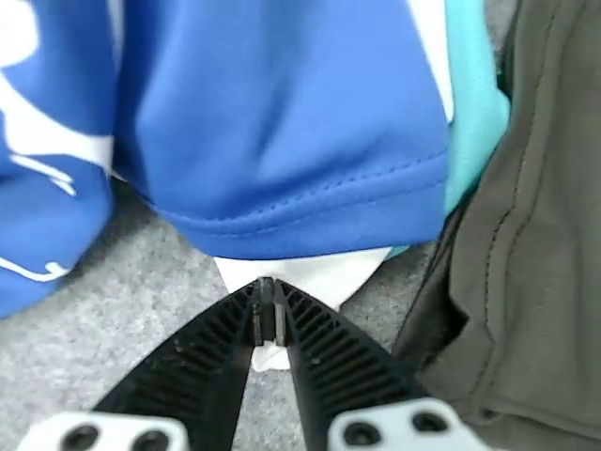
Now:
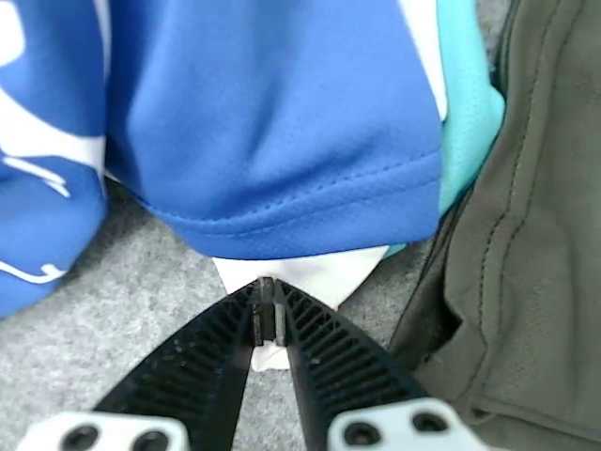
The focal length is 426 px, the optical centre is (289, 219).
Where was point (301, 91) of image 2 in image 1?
[309, 92]
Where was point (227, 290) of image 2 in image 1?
[228, 290]
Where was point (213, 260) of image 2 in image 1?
[215, 260]
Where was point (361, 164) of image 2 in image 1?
[367, 166]
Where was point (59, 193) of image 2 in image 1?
[65, 191]
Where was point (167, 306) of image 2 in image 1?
[170, 306]
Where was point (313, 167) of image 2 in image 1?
[319, 168]
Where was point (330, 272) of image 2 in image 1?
[333, 273]
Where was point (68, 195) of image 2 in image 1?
[74, 194]
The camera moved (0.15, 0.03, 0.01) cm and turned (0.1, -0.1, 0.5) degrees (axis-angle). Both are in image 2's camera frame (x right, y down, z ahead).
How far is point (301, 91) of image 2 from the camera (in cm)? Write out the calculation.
Match in image 1: (309, 92)
Lens distortion: small
Without the rotation = (309, 92) rotated by (-0.1, 0.1, -0.5) degrees = (309, 93)
Parallax in x = 309 - 301 = 8 px, too small to triangulate
Depth by eye ≈ 8.5 cm
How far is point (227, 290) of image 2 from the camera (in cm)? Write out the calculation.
Match in image 1: (228, 290)
Lens distortion: small
Without the rotation = (228, 290) rotated by (-0.1, 0.1, -0.5) degrees = (229, 291)
Parallax in x = 229 - 227 = 2 px, too small to triangulate
Depth by eye ≈ 12.6 cm
